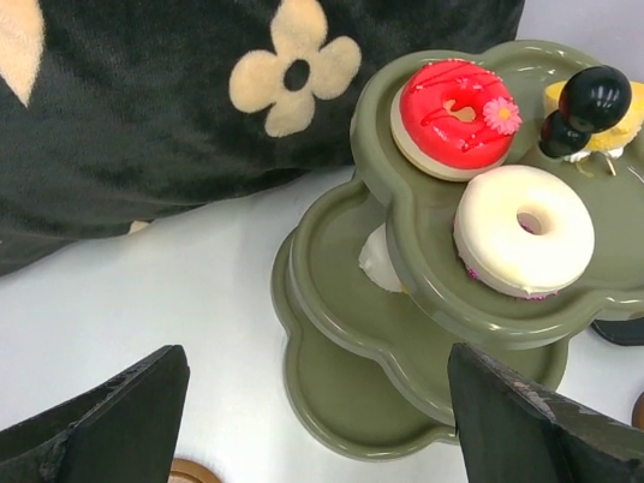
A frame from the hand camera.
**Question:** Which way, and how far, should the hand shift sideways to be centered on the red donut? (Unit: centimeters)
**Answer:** 6.9 centimeters to the right.

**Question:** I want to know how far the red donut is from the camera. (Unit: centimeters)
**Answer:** Approx. 26.2 centimeters.

